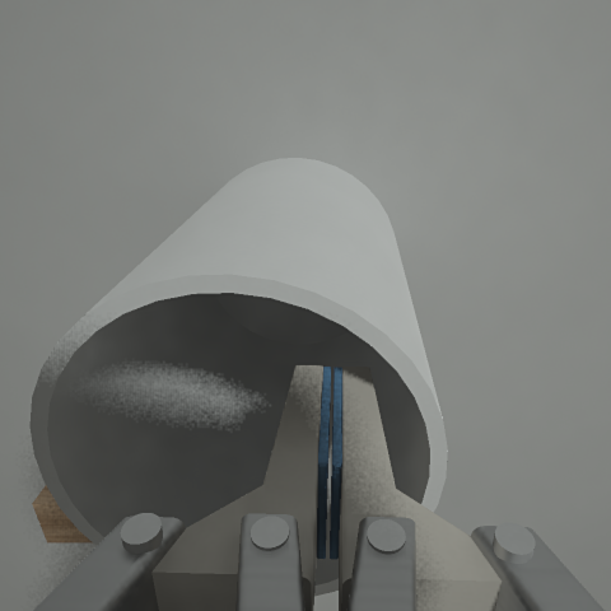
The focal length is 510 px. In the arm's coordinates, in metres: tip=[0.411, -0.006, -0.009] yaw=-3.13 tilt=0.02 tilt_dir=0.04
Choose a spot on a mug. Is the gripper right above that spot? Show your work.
Mug: at (232, 358)
Where the gripper would land: (340, 257)
Gap right in the image ≈ -0.037 m
Gap up in the image ≈ -0.030 m
Image right, in the arm's axes = (cos(yaw), sin(yaw)) = (cos(-3.13), sin(-3.13)) = (-1.000, -0.012)
Image up, in the arm's axes = (-sin(yaw), cos(yaw)) = (0.012, -1.000)
Move = gap right · image right + gap up · image up = -0.037 · (-1.000, -0.012) + (-0.030) · (0.012, -1.000) = (0.037, 0.030) m
New position = tip + move = (0.411, -0.006) + (0.037, 0.030) = (0.448, 0.024) m
Length of the move = √(0.037² + 0.030²) = 0.048 m
Lined up (within 0.02 m)? 0.048 ≥ 0.02, so no
